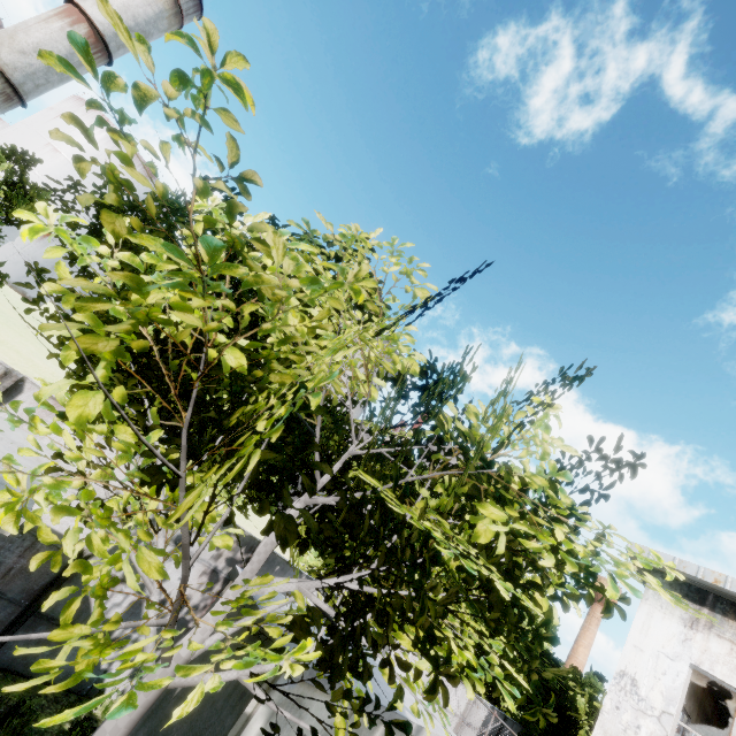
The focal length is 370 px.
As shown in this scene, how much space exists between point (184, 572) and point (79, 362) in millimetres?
2790

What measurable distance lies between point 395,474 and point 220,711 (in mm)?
4367

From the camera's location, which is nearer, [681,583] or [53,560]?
[53,560]

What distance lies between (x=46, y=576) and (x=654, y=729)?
538 inches

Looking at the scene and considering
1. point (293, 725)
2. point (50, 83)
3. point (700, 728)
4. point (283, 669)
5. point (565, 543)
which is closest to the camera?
point (283, 669)

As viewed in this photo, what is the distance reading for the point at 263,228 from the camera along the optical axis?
160 cm

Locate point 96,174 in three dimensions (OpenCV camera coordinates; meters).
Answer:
(-6.82, -4.86, 9.23)

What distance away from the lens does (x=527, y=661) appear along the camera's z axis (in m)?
16.5

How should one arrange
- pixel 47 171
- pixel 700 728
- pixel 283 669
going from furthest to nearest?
pixel 47 171 > pixel 700 728 > pixel 283 669

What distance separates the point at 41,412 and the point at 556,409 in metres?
7.70

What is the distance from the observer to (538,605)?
3047 millimetres

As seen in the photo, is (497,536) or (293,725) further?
(293,725)

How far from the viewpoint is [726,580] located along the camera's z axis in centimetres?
950

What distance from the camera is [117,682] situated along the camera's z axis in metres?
1.76

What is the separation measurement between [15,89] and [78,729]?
5613cm

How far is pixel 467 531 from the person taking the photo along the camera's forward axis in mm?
4223

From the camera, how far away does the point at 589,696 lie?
28828 millimetres

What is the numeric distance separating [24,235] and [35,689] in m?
8.47

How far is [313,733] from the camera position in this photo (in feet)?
11.4

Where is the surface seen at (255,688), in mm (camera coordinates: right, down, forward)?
(-1146, 3272, 3760)

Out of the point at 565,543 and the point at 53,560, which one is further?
the point at 53,560

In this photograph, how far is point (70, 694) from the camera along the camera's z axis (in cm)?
667

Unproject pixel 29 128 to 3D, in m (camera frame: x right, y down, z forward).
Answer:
(-62.01, -43.90, 67.38)
